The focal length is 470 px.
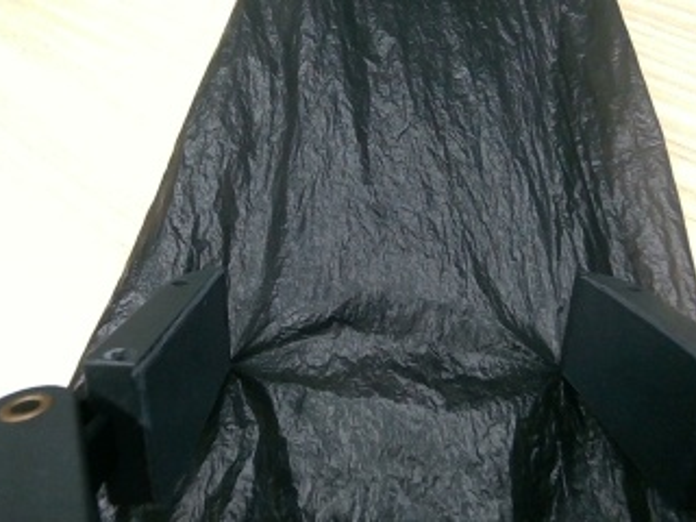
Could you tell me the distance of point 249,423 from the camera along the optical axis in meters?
0.085

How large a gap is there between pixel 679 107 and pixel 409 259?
0.338 ft

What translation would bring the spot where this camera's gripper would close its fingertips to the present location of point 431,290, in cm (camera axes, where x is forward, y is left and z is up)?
(0.3, -1.1, -0.1)

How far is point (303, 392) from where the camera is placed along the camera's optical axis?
9.8cm

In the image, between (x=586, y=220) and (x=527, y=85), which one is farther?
(x=527, y=85)

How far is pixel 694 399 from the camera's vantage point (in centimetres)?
6.1

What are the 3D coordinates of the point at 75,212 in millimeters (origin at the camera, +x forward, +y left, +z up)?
(126, 73, 13)

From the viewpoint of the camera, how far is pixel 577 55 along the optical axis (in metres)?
0.155

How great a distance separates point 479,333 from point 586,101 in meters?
0.088

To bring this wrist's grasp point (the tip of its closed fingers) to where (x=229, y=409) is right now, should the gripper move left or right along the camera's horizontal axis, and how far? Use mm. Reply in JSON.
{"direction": "left", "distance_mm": 31}

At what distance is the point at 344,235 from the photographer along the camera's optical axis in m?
0.123

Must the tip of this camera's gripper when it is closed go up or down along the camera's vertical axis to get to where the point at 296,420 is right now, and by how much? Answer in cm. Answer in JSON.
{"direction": "down", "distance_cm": 2.3}

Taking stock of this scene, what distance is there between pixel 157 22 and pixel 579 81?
5.70 inches

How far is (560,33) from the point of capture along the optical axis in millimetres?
159

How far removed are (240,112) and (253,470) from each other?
103 millimetres

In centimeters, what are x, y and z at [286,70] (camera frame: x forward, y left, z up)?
(15.0, 2.0, 6.1)

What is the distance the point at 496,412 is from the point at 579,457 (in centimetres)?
1.5

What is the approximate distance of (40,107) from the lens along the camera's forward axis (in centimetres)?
14.6

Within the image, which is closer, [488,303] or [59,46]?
[488,303]

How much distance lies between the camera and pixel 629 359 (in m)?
0.072

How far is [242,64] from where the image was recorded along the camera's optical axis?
0.153 metres

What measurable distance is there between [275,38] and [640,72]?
0.120m

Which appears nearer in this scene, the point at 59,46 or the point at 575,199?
the point at 575,199

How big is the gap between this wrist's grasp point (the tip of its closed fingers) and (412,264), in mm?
11

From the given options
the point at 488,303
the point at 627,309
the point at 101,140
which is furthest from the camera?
the point at 101,140

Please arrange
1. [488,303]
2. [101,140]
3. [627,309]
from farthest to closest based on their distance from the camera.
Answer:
[101,140] → [488,303] → [627,309]

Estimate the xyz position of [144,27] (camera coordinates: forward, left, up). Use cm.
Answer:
(16.5, 7.1, 8.2)
